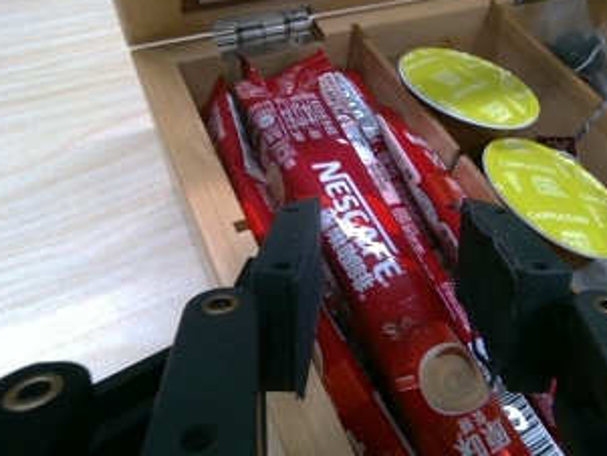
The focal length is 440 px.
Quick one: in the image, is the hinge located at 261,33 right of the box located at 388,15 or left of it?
Left

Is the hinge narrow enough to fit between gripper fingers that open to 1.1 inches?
Yep

